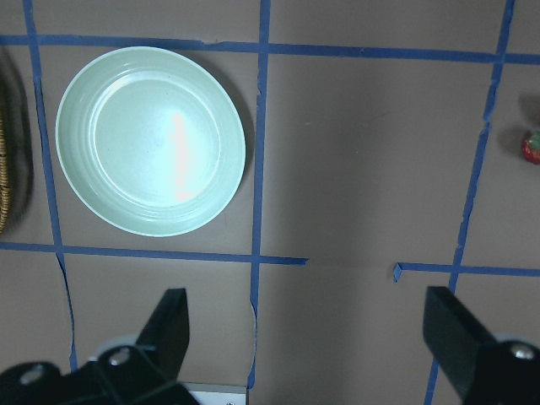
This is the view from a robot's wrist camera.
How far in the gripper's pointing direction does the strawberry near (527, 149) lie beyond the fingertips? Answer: 26.3 cm
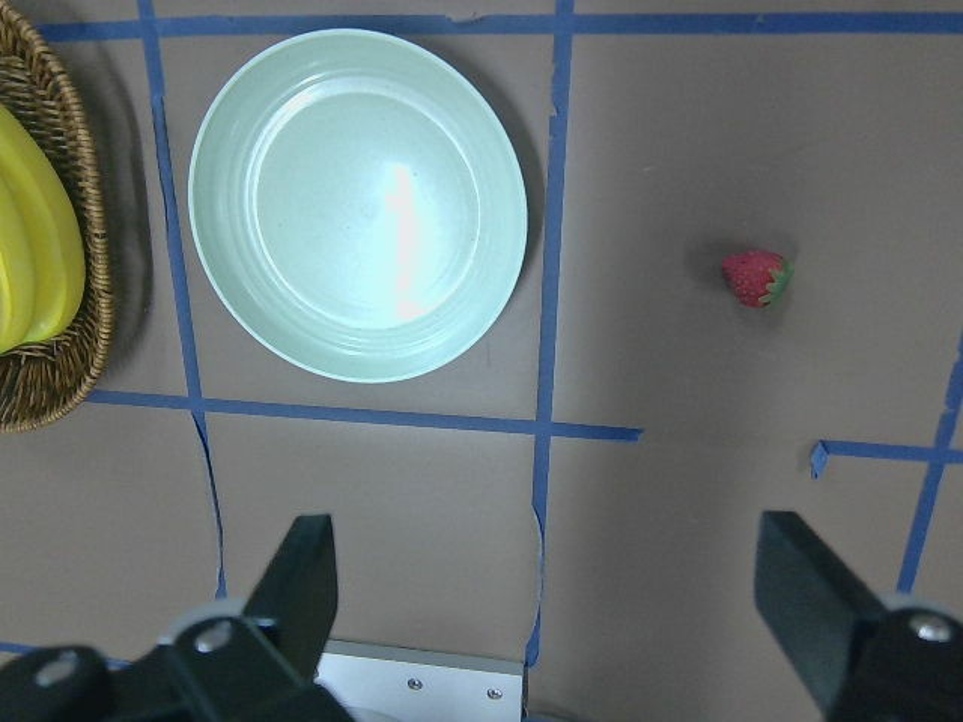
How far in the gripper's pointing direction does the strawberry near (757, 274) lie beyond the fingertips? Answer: 23.0 cm
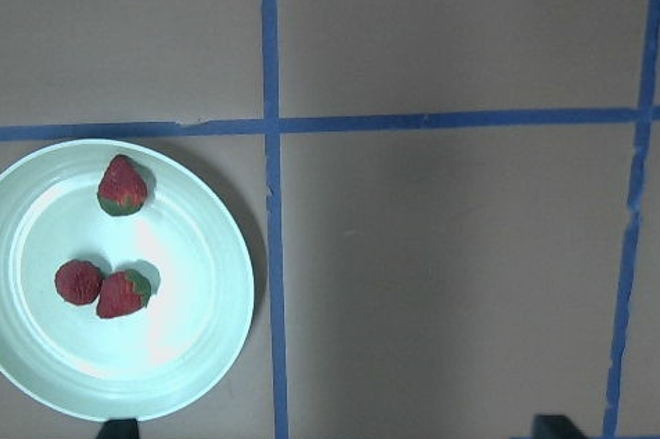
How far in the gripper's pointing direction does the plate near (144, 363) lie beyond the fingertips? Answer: 28.9 cm
